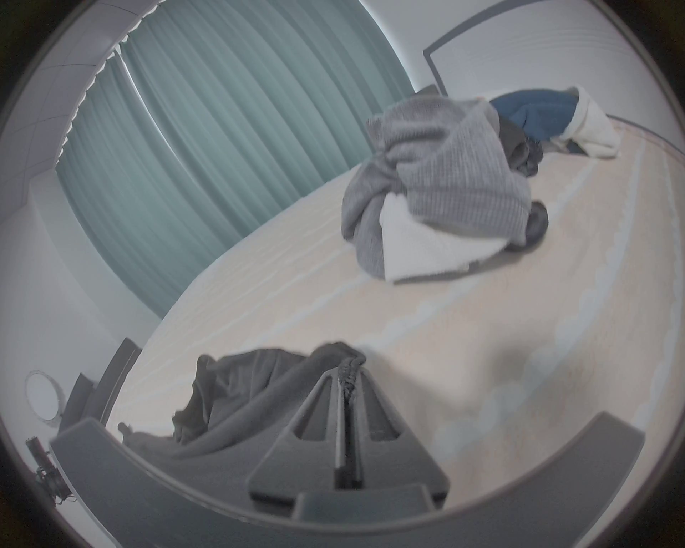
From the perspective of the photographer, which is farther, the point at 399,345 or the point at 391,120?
the point at 391,120

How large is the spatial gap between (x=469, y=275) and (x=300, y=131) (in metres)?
1.370

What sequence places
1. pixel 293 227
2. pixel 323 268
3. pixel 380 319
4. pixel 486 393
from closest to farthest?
pixel 486 393 < pixel 380 319 < pixel 323 268 < pixel 293 227

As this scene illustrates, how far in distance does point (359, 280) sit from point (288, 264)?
17.2cm

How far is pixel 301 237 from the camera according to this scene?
0.396 meters

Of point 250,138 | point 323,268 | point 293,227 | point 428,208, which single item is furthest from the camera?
point 250,138

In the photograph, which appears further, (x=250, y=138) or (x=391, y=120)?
(x=250, y=138)

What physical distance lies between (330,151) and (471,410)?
141.5 centimetres

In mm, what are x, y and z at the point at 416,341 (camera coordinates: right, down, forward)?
(49, 44, 113)

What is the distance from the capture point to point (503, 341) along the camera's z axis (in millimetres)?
82

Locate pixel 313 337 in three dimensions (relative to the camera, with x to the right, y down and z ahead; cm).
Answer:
(-2.6, 5.8, 16.2)

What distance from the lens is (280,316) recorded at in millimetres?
213

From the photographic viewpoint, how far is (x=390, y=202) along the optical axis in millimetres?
168

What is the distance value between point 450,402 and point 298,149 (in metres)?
1.417

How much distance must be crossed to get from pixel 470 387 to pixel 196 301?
75.7 centimetres

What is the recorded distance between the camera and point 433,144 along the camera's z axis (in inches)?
4.62

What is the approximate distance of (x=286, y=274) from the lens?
290mm

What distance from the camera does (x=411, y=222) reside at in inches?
5.49

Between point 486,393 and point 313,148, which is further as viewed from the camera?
point 313,148

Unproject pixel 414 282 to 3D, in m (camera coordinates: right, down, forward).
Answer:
(0.061, 0.007, 0.150)

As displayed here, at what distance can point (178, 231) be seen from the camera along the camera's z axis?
49.33 inches

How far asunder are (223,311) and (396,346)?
34.4cm

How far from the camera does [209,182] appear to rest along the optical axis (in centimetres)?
110.6
